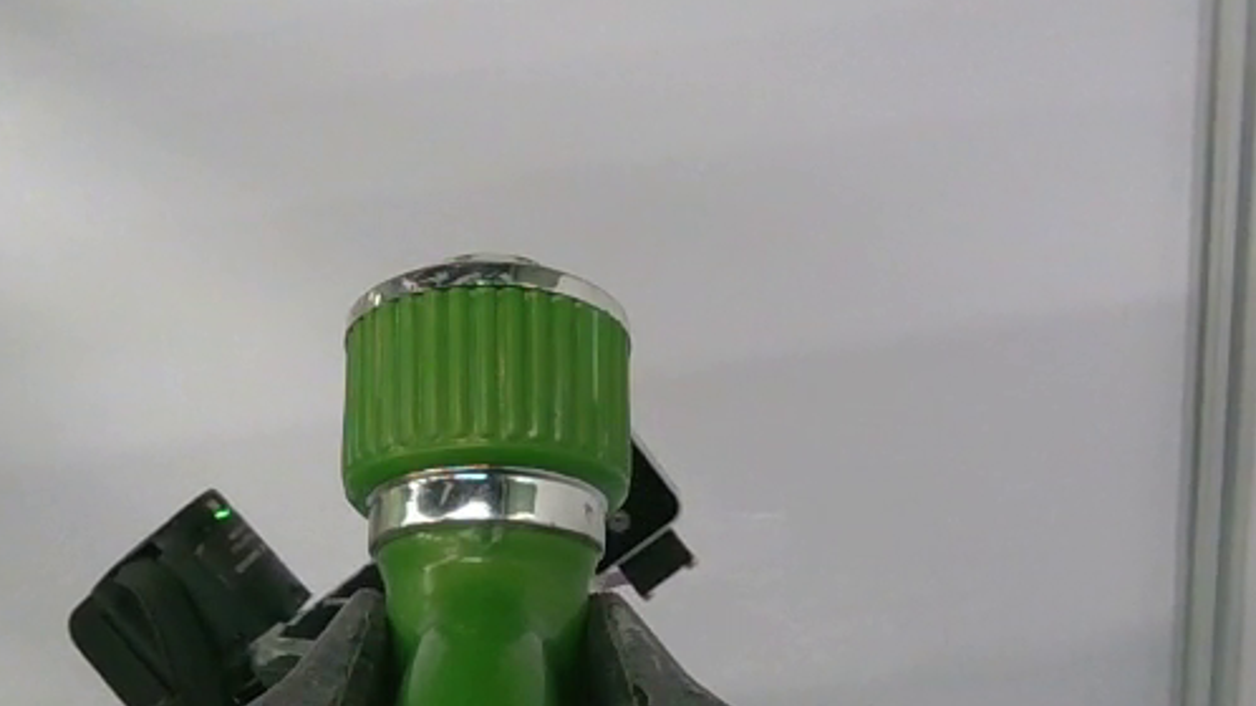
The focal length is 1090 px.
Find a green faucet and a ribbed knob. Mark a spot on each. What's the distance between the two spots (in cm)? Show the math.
Green faucet: at (488, 409), depth ≈ 12.4 cm
Ribbed knob: at (488, 344), depth ≈ 12.7 cm
Offset across the image ≈ 0.8 cm
Depth offset = 12.7 − 12.4 = 0.3 cm
Straight-line distance = √(offset across the image² + depth offset²) = √(0.8² + 0.3²) = 0.9 cm
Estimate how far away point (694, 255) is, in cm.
70.8
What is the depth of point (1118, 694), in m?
0.820
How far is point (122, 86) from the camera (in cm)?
65.2
